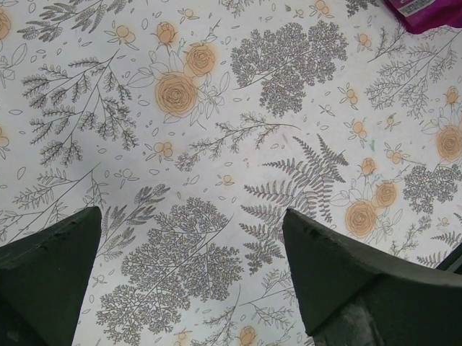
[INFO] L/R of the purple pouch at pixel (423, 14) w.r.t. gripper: right
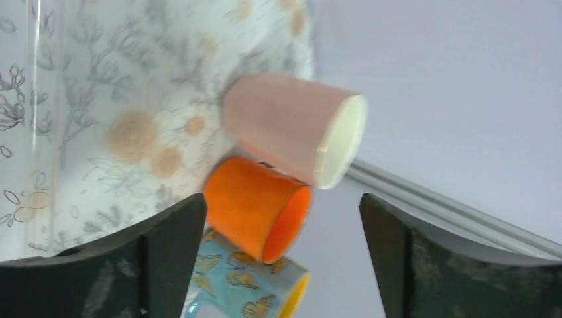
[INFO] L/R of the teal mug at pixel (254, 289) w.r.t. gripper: left
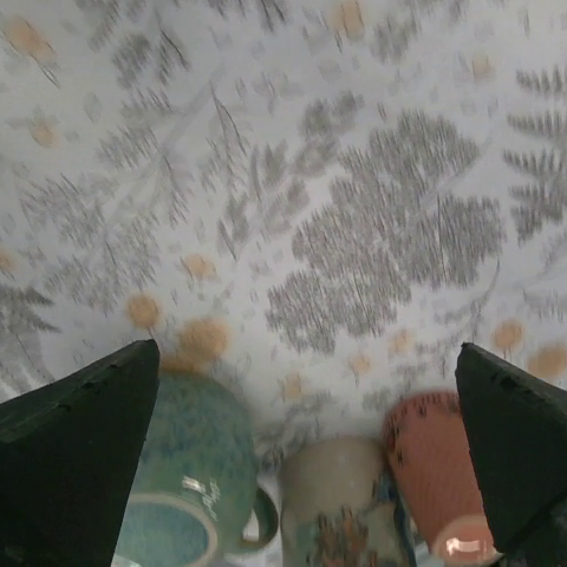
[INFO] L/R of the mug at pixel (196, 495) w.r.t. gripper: left
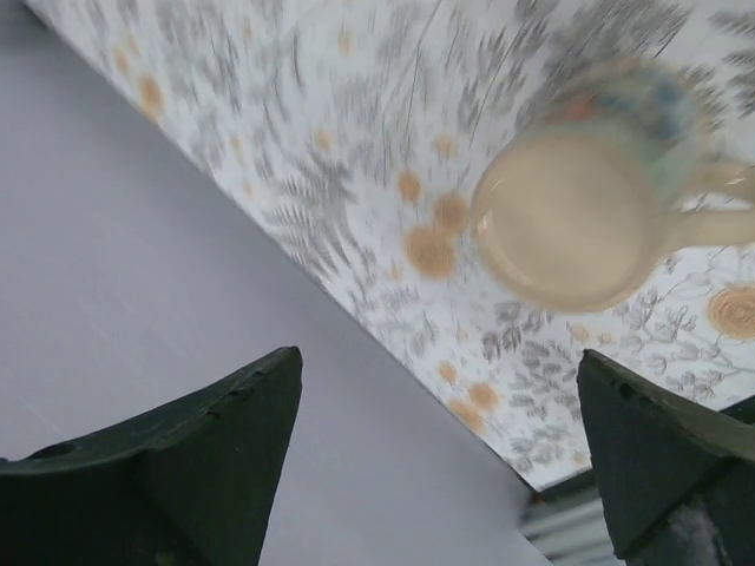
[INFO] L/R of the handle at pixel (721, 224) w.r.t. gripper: right
